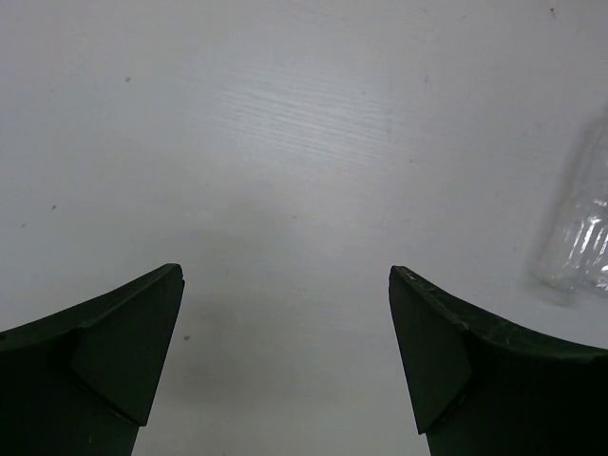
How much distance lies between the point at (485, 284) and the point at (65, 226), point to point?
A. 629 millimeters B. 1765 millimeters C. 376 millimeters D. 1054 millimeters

C

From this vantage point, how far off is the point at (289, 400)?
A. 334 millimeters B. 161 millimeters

A

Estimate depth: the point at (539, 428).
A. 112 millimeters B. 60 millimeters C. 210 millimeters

B

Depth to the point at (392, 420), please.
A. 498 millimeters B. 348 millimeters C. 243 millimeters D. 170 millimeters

B

